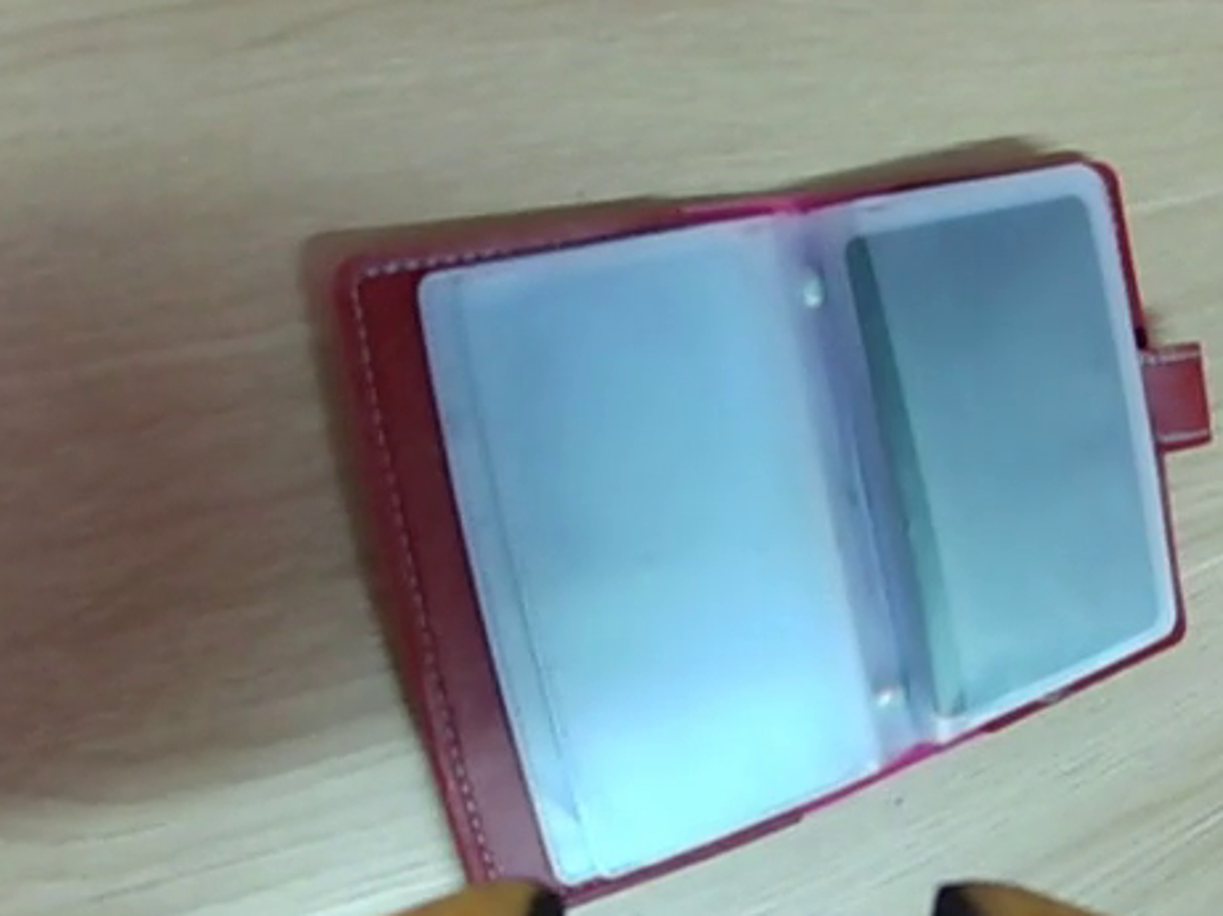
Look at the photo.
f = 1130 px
Q1. If one arm comes in from the left edge of the photo and another from the right, which arm is farther from the card holder located at x=428, y=611, right or left?
A1. Right

Q2. To push the silvery grey credit card located at x=1009, y=439 off the farther of the photo's left and right edges, which side of it do I poke, right or left?
A2. Right

Q3. If you read the photo like a line of English text, does the silvery grey credit card located at x=1009, y=439 come after or before the middle?
A3. After

